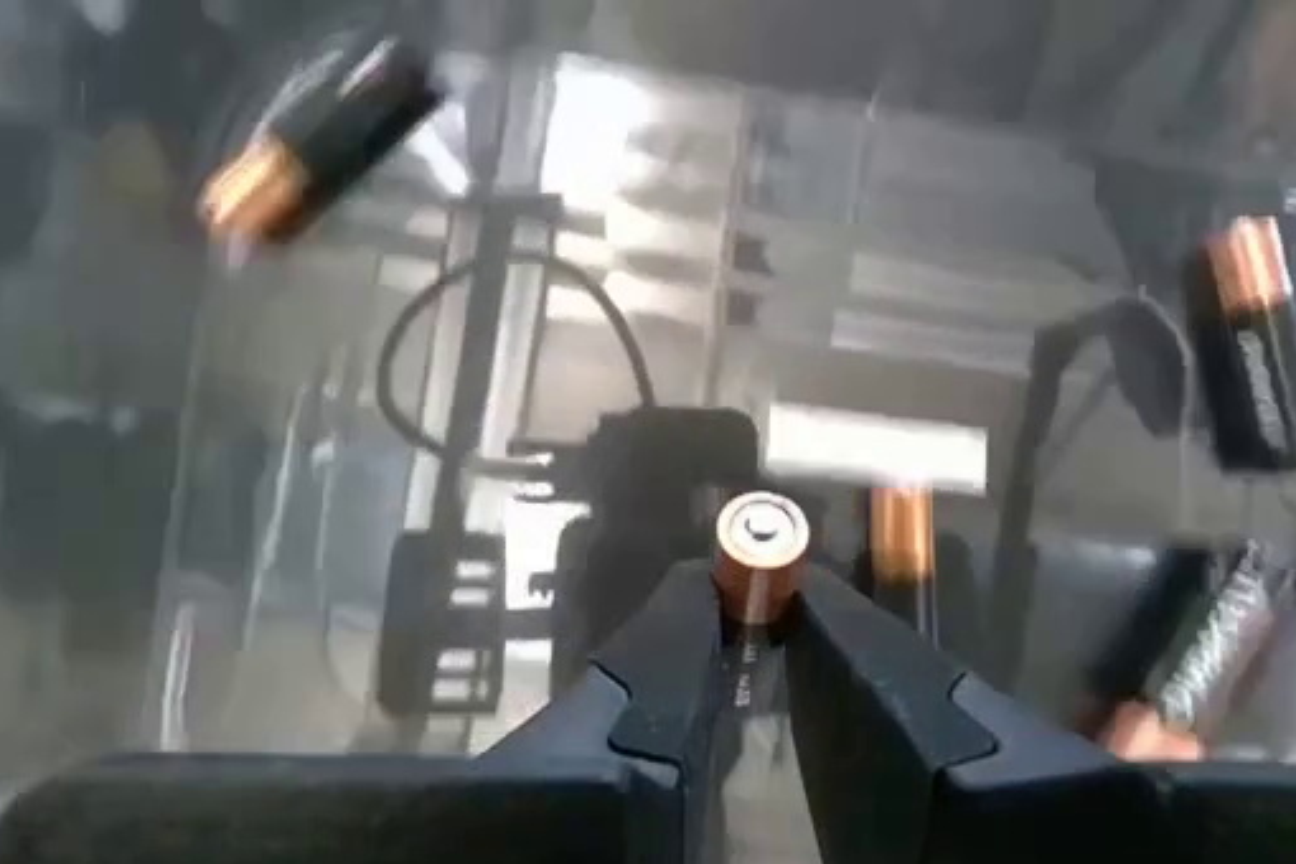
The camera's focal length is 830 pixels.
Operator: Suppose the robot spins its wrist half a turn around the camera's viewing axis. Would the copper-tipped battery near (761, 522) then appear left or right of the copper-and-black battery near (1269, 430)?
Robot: right
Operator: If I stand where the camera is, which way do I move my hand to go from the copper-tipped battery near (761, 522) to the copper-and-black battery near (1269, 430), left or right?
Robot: right
